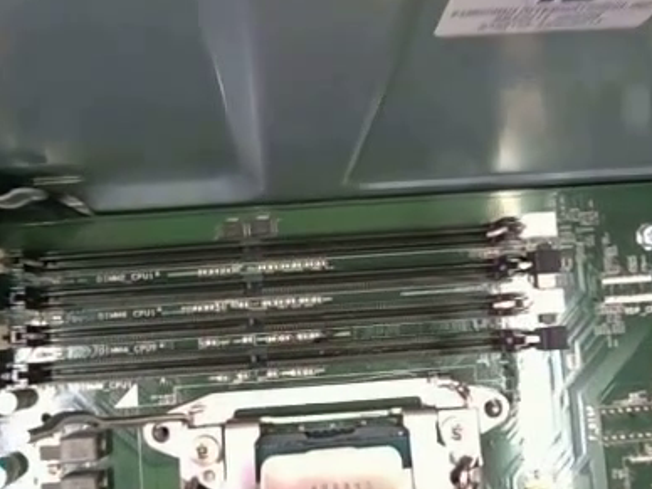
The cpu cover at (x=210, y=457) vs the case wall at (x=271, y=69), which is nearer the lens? I'd say the case wall.
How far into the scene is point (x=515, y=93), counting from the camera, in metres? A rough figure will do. I'd estimate 0.12 metres.
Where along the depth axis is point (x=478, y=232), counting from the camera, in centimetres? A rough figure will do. Depth: 19 centimetres.
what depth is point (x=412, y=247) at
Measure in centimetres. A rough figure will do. Close to 19 centimetres.
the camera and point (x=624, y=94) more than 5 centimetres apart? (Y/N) Y.
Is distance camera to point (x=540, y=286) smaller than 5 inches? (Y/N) N.
